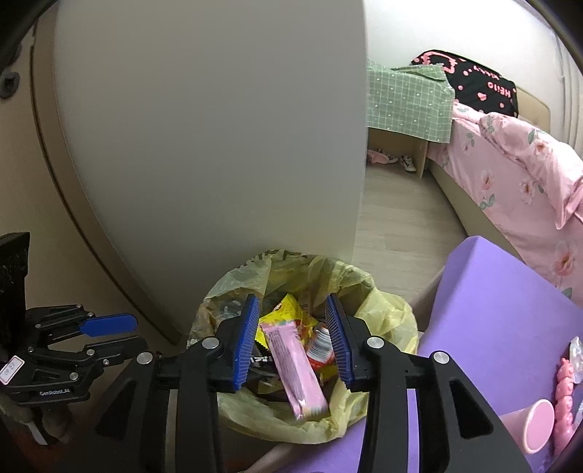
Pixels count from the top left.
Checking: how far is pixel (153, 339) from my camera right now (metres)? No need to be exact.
0.56
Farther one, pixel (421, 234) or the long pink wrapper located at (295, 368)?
pixel (421, 234)
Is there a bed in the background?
Yes, there is.
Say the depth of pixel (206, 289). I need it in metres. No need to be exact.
0.41
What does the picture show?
Black robot grippers reach over a lined bin of wrappers beside a purple-topped surface, with a bed with pink floral bedding in the background.
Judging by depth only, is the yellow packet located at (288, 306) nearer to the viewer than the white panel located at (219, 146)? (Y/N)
N
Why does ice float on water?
Ice floats because it is less dense than liquid water.
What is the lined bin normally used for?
Holding rubbish
